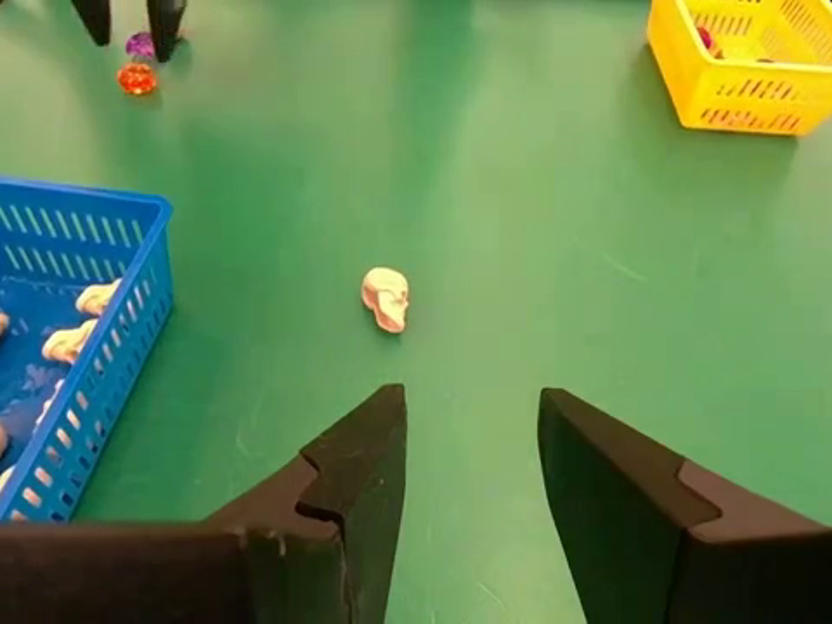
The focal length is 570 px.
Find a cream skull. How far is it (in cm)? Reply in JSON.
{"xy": [387, 297], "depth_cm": 26.7}
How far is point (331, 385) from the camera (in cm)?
25.7
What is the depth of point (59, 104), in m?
0.366
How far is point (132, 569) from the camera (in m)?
0.035
